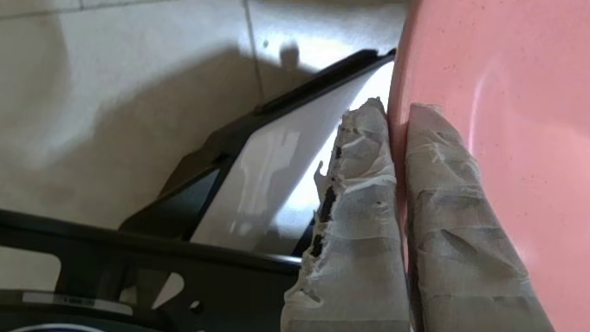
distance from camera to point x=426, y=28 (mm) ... 136
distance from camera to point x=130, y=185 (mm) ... 696
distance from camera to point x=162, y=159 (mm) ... 702
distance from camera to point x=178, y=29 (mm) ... 678
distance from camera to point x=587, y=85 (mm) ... 175
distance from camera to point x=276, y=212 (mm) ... 504
